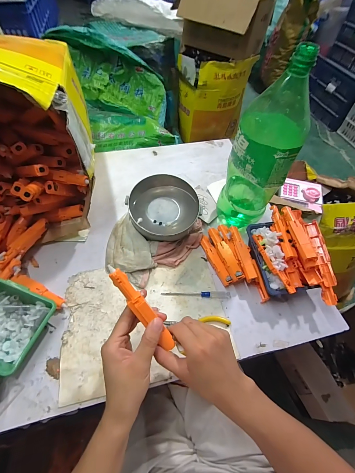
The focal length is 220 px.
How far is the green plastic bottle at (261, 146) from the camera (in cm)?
40.5
